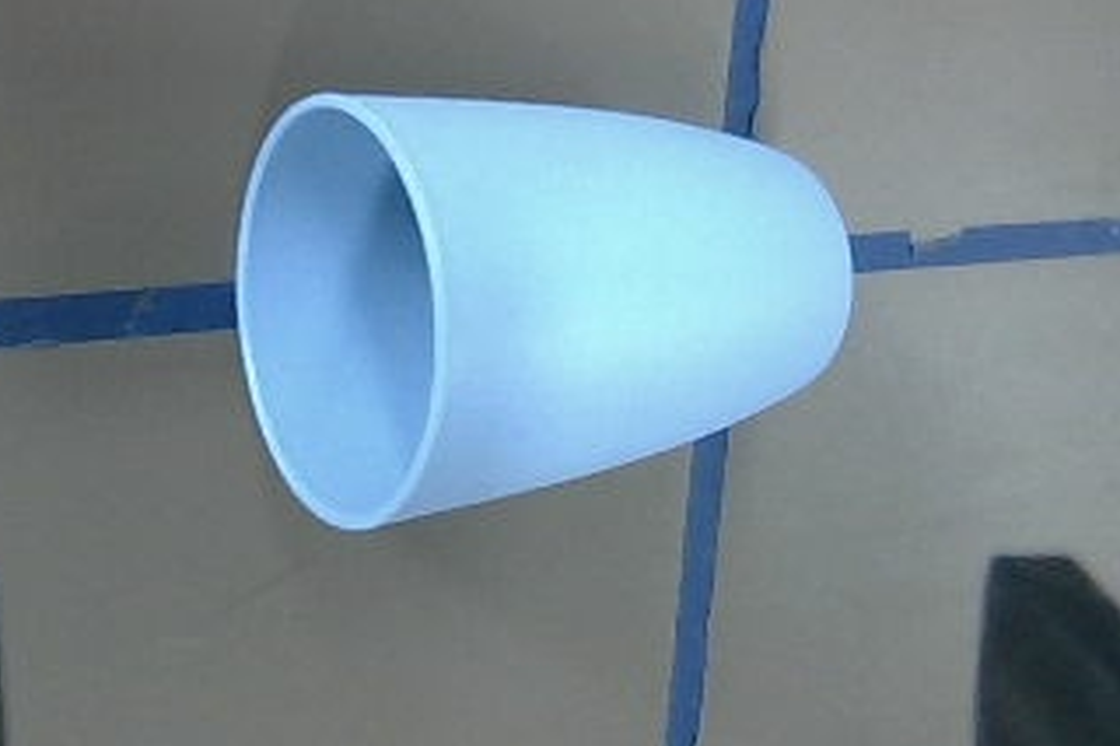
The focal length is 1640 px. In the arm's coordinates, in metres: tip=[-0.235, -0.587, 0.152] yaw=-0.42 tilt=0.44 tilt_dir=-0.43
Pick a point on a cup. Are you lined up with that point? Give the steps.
Cup: pixel (498, 295)
Where the gripper would land: (58, 248)
Error right in the picture ~ 0.054 m
Error up in the picture ~ 0.001 m
Picture right, in the arm's axes = (cos(yaw), sin(yaw)) = (cos(-0.42), sin(-0.42)) = (0.913, -0.408)
Picture up, in the arm's axes = (-sin(yaw), cos(yaw)) = (0.408, 0.913)
Move = error right * picture right + error up * picture up = 0.054 * (0.913, -0.408) + 0.001 * (0.408, 0.913) = (0.050, -0.021) m
Goal = tip + move = (-0.235, -0.587) + (0.050, -0.021) = (-0.185, -0.608) m
Length of the move = sqrt(0.050**2 + (-0.021)**2) = 0.054 m
Lined up (within 0.02 m)? 0.054 >= 0.02, so no
